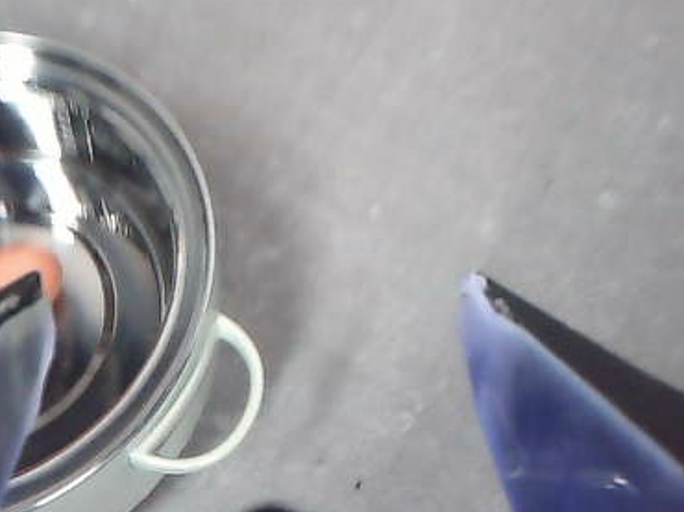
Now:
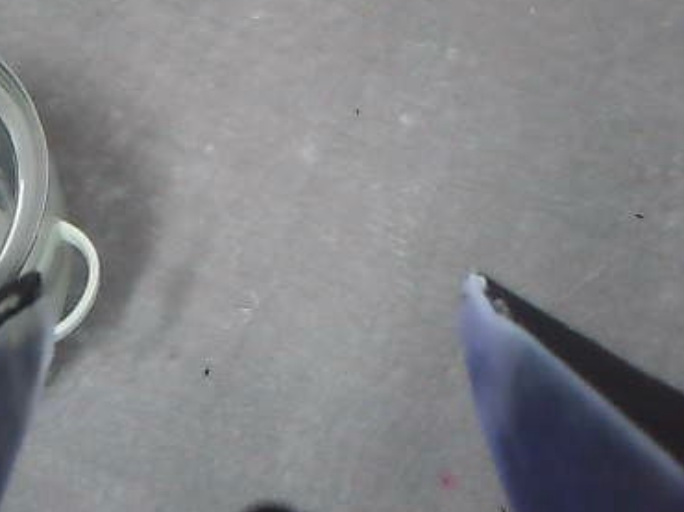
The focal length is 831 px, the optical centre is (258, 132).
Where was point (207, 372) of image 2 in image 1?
[359, 486]
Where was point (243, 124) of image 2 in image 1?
[414, 186]
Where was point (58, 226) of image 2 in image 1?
[218, 321]
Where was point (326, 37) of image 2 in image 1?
[516, 89]
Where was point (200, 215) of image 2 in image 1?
[360, 291]
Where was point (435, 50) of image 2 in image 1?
[646, 116]
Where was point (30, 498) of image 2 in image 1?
out of view
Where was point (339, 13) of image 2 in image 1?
[533, 61]
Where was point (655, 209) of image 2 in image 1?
out of view
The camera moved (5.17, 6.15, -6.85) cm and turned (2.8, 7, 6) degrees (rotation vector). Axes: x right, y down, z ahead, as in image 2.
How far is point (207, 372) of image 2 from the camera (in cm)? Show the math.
Match in image 1: (359, 486)
Lens distortion: small
Without the rotation = (359, 486) rotated by (-2.8, -7, -6) degrees = (297, 524)
Disparity in y = 524 - 372 = 152 px
Pixels from centre = 524 - 132 = 392 px
Depth = (focal length * move down - pixels from centre * move ahead) / disparity = (831 * 6.15 - 392 * (-6.85)) / 152 = (5110.65 - (-2685.2)) / 152 = 7795.85 / 152 = 51.3 cm
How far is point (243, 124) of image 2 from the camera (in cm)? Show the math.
Match in image 1: (414, 186)
Lens distortion: small
Without the rotation = (414, 186) rotated by (-2.8, -7, -6) degrees = (318, 215)
Disparity in y = 215 - 124 = 91 px
Pixels from centre = 215 - 132 = 83 px
Depth = (focal length * move down - pixels from centre * move ahead) / disparity = (831 * 6.15 - 83 * (-6.85)) / 91 = (5110.65 - (-568.55)) / 91 = 5679.2 / 91 = 62.4 cm
